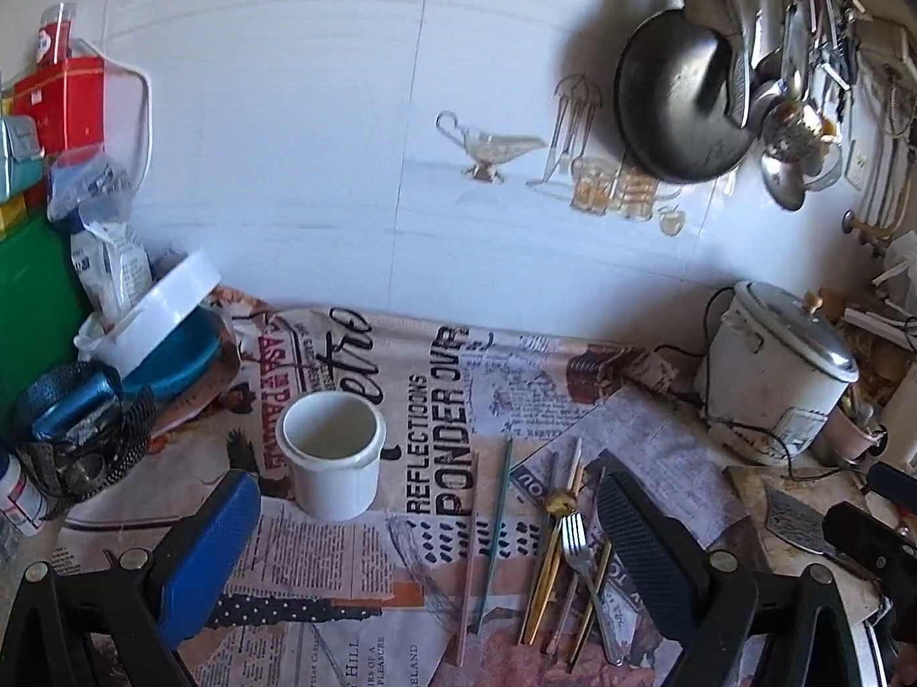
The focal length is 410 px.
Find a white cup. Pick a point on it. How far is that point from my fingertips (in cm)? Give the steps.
Where the fingertips would meet: at (427, 465), depth: about 13.1 cm
White cup: at (329, 435), depth: about 36.0 cm
Ahead = object depth - fingertip depth = 36.0 - 13.1 = 22.9 cm
Right of the fingertips: about -9.0 cm
Down from the fingertips: about 3.5 cm
Total distance = sqrt(ahead^2 + right^2 + down^2) = sqrt(22.9^2 + (-9.0)^2 + 3.5^2) = 24.9 cm
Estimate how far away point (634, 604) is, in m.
0.302
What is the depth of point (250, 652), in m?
0.235
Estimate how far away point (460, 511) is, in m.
0.382
